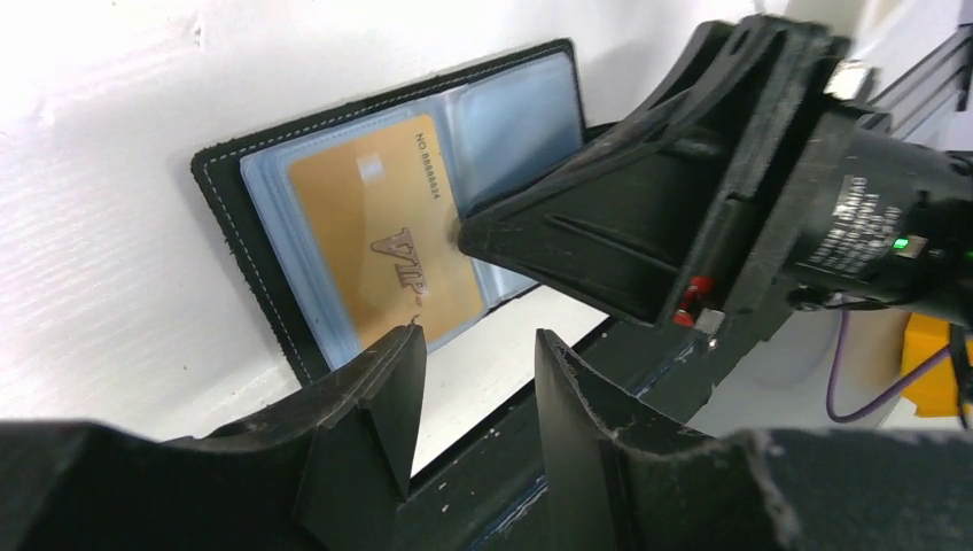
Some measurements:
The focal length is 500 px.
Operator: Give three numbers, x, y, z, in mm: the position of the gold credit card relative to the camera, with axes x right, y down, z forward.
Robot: (-43, -32, 176)
